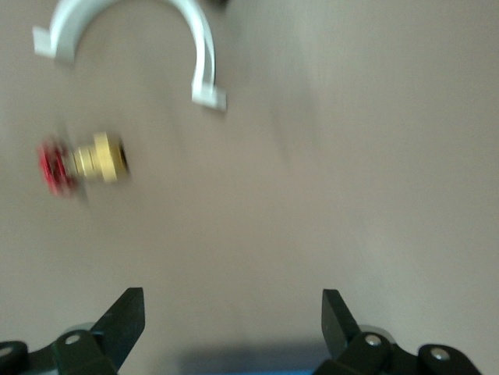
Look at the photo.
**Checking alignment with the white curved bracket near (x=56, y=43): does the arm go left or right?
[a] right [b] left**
[b]

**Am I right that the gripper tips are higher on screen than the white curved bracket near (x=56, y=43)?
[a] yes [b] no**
[b]

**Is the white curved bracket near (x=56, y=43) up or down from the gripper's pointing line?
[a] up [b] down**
[a]

